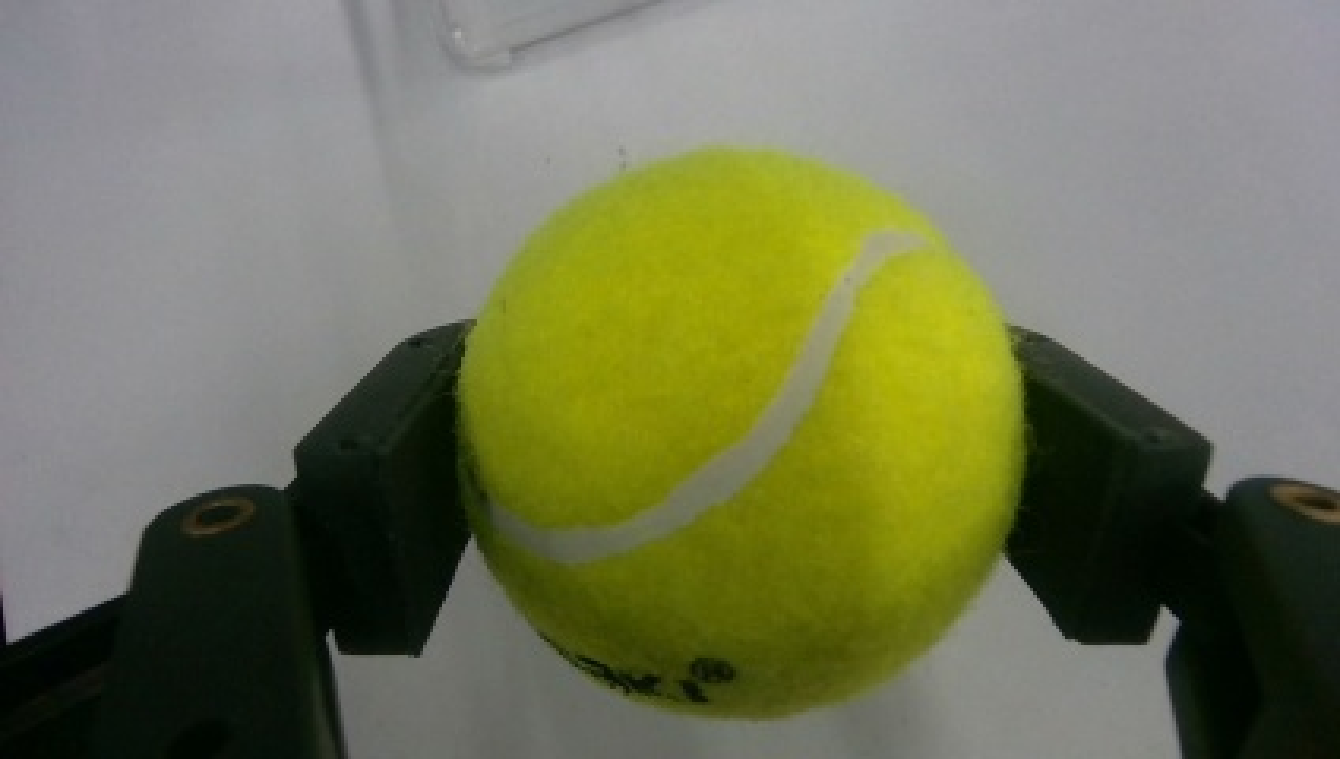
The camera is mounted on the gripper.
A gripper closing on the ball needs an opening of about 64 millimetres.
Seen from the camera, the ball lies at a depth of 66 millimetres.
